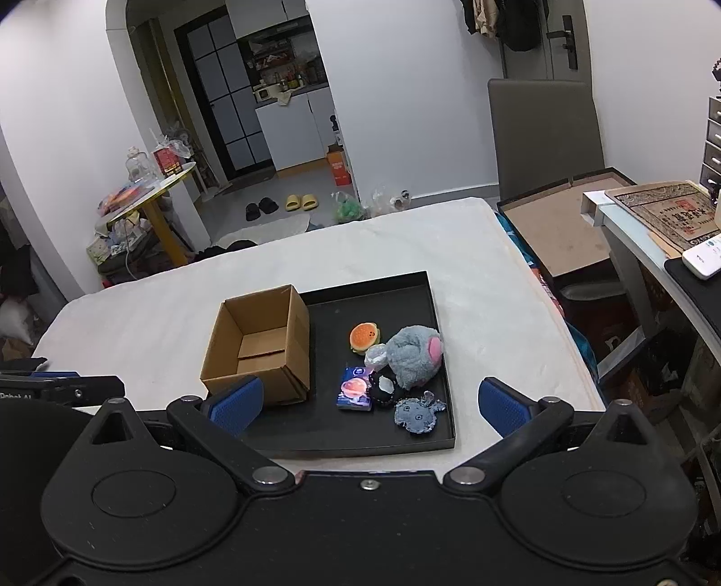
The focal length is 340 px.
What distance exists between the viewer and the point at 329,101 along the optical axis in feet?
7.938

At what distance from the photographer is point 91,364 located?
725 mm

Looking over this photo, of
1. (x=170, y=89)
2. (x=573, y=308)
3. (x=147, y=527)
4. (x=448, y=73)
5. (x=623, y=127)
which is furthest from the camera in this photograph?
(x=170, y=89)

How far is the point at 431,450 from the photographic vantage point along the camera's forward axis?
0.406 metres

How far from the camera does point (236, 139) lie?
3.022 m

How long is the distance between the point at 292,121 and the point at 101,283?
77.33 inches

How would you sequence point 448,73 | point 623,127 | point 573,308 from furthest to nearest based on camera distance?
point 448,73 → point 623,127 → point 573,308

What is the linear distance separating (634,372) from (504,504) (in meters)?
0.845

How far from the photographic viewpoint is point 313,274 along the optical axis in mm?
800

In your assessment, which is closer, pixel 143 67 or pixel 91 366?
pixel 91 366

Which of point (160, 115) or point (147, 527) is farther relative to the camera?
point (160, 115)

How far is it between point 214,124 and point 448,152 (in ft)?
8.466

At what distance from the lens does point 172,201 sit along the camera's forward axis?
1747mm

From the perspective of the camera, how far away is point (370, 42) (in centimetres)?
125.8

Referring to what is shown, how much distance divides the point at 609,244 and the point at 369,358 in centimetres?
41.1

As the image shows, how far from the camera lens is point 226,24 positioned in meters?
2.207

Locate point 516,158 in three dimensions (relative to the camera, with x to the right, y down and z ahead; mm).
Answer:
(411, -387, 815)

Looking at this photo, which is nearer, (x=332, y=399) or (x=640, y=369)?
(x=332, y=399)

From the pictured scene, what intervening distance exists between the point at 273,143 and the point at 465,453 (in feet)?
9.539

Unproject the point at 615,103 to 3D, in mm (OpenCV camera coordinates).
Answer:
(722, -570, 659)

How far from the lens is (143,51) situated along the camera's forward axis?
2.022 meters

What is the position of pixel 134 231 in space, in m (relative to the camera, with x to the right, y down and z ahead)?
(-1.292, -0.370, 1.512)

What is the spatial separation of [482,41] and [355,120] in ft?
2.581
